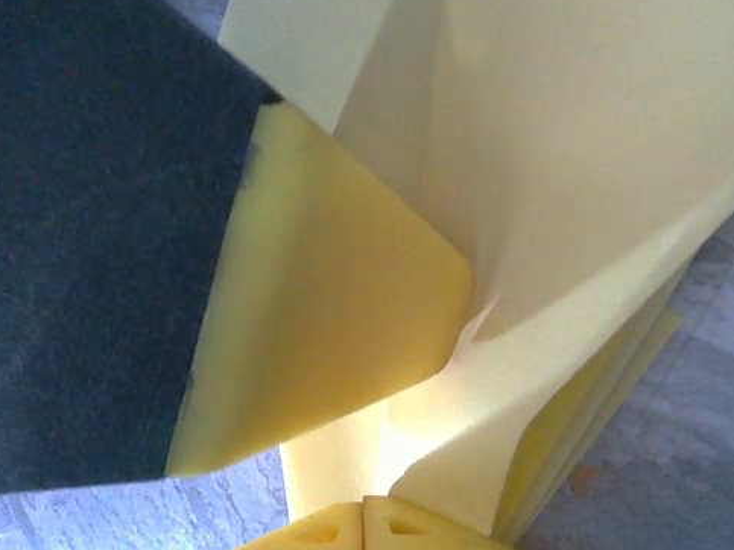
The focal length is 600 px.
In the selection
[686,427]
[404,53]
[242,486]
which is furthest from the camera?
[242,486]

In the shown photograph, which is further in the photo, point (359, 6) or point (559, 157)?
point (359, 6)

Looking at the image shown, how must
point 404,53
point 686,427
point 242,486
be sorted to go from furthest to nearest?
point 242,486 → point 404,53 → point 686,427

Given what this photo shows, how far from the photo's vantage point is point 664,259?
6.9cm

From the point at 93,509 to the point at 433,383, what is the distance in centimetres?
11.5

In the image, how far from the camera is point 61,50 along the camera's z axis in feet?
0.136

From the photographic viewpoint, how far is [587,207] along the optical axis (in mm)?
74

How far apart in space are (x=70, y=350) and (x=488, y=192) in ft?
0.188

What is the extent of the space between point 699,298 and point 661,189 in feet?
0.044

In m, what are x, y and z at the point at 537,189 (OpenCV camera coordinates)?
(0.022, -0.011, 0.078)

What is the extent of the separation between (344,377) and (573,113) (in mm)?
44

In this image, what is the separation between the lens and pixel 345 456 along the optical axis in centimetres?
9.8

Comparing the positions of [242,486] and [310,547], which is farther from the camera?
[242,486]

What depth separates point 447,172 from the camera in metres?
0.087

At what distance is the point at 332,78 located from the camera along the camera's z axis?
103 mm

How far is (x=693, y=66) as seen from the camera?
0.068 meters

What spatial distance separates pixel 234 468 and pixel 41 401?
0.078m

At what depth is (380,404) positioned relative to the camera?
94mm

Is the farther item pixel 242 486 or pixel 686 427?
pixel 242 486

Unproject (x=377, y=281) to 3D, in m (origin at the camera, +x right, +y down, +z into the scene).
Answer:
(0.001, 0.001, 0.062)

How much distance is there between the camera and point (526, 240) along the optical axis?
7.9cm

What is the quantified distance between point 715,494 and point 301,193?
0.057m

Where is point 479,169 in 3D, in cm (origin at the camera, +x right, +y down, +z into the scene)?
(1.6, -1.5, 8.4)
